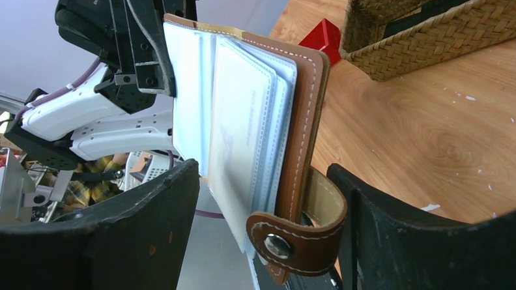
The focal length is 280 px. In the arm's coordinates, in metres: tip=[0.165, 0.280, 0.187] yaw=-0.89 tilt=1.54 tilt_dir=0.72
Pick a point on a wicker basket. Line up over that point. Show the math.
Wicker basket: pixel (403, 16)
Going straight down, the gripper lands at: (262, 165)
Error right in the image ≈ 0.054 m
Error up in the image ≈ 0.235 m
Image right, in the arm's axes = (cos(yaw), sin(yaw)) = (cos(-0.89), sin(-0.89)) = (0.629, -0.777)
Image up, in the arm's axes = (-sin(yaw), cos(yaw)) = (0.777, 0.629)
Move = error right × image right + error up × image up = 0.054 × (0.629, -0.777) + 0.235 × (0.777, 0.629) = (0.217, 0.106) m
Goal = tip + move = (0.165, 0.280) + (0.217, 0.106) = (0.382, 0.386) m
Distance to move = √(0.217² + 0.106²) = 0.242 m
Lined up already (within 0.02 m)? 0.242 ≥ 0.02, so no
